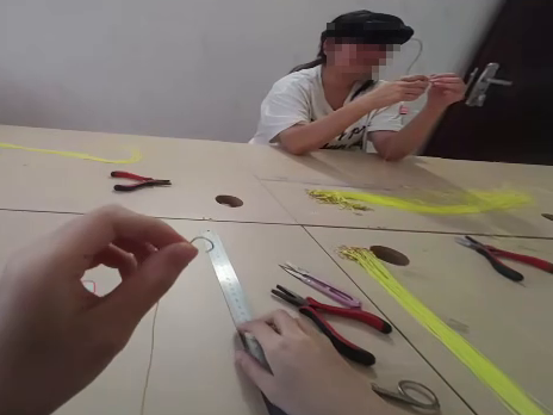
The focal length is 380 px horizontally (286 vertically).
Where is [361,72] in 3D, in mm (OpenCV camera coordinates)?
(248, -512, 1141)

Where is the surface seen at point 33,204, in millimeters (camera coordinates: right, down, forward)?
(-386, 9, 553)

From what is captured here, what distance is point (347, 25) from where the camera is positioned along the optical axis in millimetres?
1040

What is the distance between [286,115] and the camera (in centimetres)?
115.0

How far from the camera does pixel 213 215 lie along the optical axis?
0.673 m

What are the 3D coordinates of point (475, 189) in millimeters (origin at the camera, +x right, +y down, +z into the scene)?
(466, -79, 1170)

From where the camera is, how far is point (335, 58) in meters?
1.081

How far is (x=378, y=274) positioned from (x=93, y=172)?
1.705ft

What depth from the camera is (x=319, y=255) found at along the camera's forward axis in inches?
25.54

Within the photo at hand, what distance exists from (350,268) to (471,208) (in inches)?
19.62

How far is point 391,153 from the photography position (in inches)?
47.04

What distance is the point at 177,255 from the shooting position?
166 millimetres

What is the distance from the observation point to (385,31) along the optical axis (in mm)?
1069

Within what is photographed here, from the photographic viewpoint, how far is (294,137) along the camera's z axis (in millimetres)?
1120
